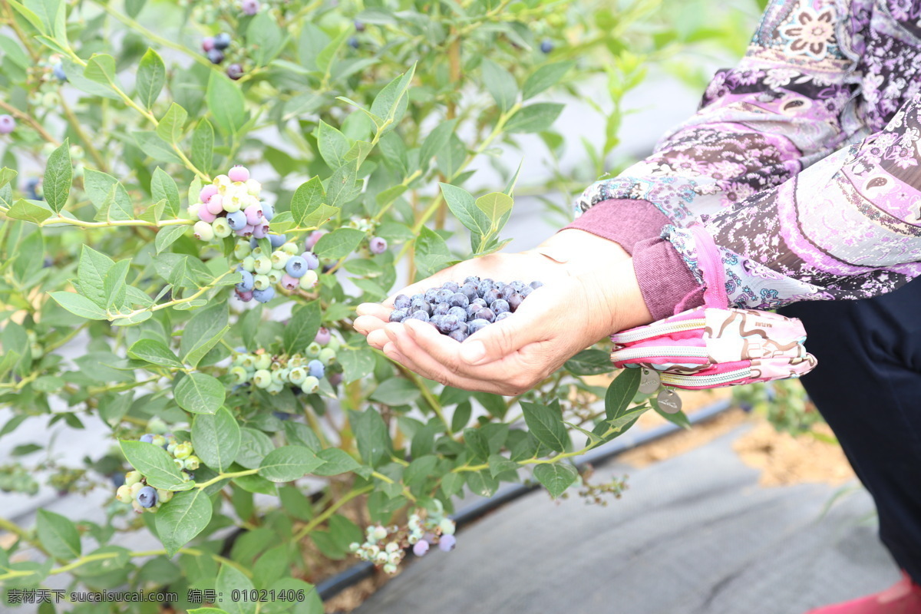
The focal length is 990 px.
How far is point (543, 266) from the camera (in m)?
0.65
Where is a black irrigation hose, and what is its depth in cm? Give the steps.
Pixel: (523, 489)
Opposite edges: (317, 589), (726, 401)
Size in pixels = √((726 - 317)² + (589 - 401)²) = 450 px
True size ≈ 47.9 cm
Distance = focal length × true size / size in pixels = 990 × 47.9 / 450 = 105.4 cm
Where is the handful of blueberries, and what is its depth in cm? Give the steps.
Pixel: (462, 305)
Opposite edges: (391, 315), (542, 285)
Size in pixels = √((542 - 391)² + (315 - 285)²) = 154 px
True size ≈ 9.1 cm
Distance = focal length × true size / size in pixels = 990 × 9.1 / 154 = 58.5 cm
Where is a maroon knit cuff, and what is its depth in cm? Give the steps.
Pixel: (622, 222)
Opposite edges: (561, 229), (671, 222)
Size in pixels = √((671 - 561)² + (229 - 222)²) = 110 px
True size ≈ 7.3 cm
Distance = focal length × true size / size in pixels = 990 × 7.3 / 110 = 65.7 cm
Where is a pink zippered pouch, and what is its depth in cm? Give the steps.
Pixel: (715, 338)
Opposite edges: (611, 336), (804, 341)
Size in pixels = √((804 - 611)² + (341 - 336)²) = 193 px
True size ≈ 11.6 cm
Distance = focal length × true size / size in pixels = 990 × 11.6 / 193 = 59.5 cm
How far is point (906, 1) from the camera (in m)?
0.66
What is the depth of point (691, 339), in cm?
59.2
